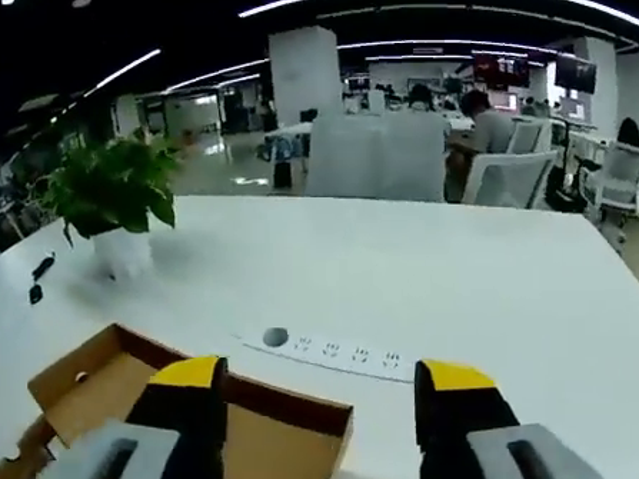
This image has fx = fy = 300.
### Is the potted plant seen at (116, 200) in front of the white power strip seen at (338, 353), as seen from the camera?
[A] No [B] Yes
A

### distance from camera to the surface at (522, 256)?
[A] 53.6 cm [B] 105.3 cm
A

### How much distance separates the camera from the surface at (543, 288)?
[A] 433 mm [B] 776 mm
A

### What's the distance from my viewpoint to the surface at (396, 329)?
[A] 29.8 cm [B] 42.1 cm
B

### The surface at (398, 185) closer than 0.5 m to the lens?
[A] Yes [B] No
B

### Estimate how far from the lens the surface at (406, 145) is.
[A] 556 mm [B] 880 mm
B

